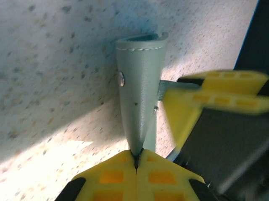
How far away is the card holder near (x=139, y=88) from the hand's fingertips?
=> 4.4 cm
